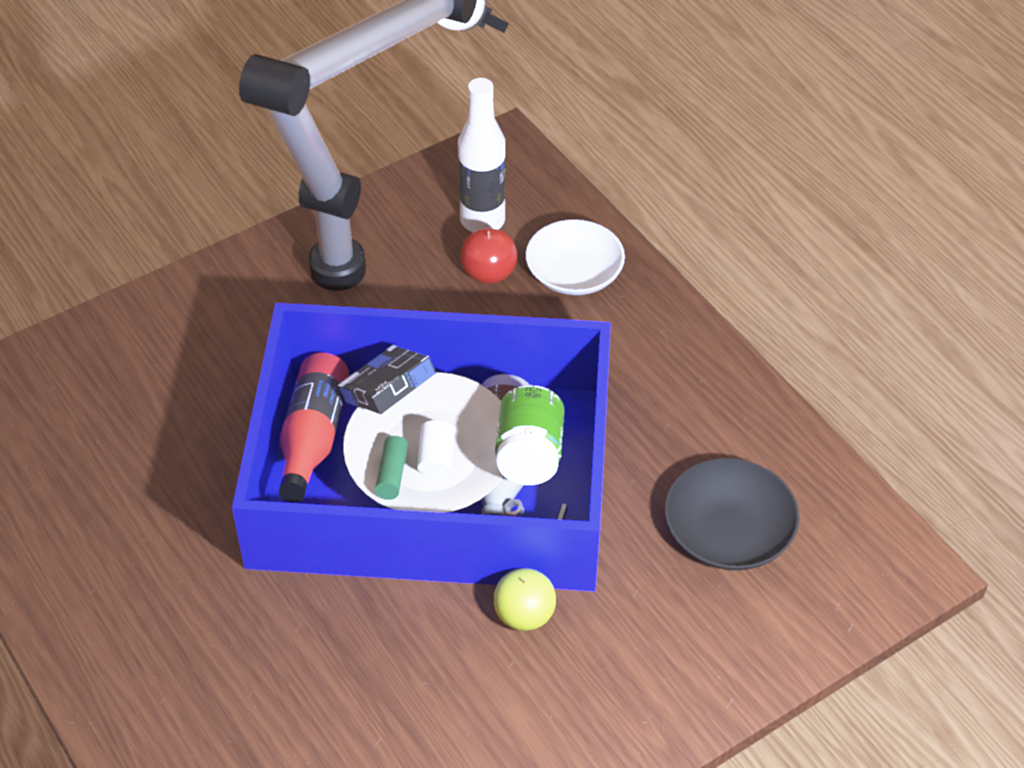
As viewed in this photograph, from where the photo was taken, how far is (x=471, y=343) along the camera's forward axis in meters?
2.150

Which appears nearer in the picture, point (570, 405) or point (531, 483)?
point (531, 483)

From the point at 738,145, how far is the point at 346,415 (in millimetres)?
1594

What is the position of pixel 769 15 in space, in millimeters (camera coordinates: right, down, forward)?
(546, -781, 3793)

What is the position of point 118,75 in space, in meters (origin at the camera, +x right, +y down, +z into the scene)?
(-0.807, -0.632, 3.667)

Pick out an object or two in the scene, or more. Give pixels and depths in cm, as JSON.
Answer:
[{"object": "plate", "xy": [407, 421], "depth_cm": 209.9}, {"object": "bottle", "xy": [310, 421], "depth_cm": 205.5}]

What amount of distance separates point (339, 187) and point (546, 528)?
1.744ft

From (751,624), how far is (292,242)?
2.654ft

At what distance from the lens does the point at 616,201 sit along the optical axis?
3.441 meters

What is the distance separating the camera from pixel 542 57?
3706mm

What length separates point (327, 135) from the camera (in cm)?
355.5

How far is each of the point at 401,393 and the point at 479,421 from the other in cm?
10.0

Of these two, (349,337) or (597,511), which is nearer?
(597,511)

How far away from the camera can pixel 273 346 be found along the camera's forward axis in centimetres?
209.4

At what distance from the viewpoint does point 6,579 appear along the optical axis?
203.1cm

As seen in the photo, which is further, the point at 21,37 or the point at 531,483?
the point at 21,37

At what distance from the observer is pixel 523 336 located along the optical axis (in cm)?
213.3

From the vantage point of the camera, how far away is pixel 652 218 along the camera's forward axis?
3412mm
